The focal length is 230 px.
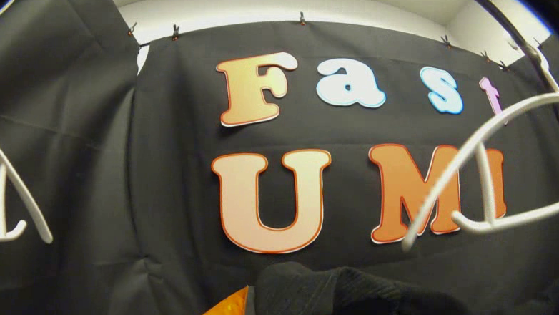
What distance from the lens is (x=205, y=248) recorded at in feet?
2.019

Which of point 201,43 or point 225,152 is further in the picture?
point 201,43

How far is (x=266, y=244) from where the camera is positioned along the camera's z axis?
0.586 meters

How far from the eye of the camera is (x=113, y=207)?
50.7 cm

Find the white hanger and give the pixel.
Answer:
(487, 188)

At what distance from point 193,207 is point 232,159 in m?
0.214

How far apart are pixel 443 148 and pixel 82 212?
3.506ft

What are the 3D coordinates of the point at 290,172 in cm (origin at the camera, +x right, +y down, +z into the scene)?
(3.1, 4.6, 62.9)

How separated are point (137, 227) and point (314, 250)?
530mm

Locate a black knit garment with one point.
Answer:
(369,307)

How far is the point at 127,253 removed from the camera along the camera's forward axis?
0.495m

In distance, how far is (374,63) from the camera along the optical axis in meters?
0.729

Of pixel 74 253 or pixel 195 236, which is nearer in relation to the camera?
pixel 74 253

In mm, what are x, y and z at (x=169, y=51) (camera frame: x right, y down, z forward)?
(-456, -539, 811)

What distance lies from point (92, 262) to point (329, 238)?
0.652m

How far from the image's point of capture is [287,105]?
690 mm

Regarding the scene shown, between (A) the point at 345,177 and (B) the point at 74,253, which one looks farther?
(A) the point at 345,177

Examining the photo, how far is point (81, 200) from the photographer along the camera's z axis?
1.339 ft

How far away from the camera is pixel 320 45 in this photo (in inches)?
30.71
